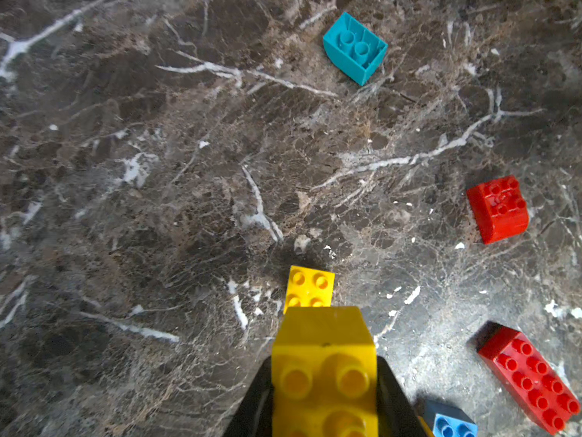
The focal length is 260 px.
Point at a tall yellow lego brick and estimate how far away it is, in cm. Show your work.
Pixel: (323, 350)
Opposite edges: (272, 383), (375, 382)
Apparent size = √((375 - 272)² + (383 - 382)²) = 103 px
Actual size ≈ 3.0 cm
Depth = focal length · actual size / apparent size = 260 · 3.0 / 103 = 7.6 cm
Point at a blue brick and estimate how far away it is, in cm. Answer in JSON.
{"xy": [354, 48], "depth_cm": 22.4}
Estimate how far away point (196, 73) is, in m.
0.240
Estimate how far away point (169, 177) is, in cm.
22.6
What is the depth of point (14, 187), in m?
0.222
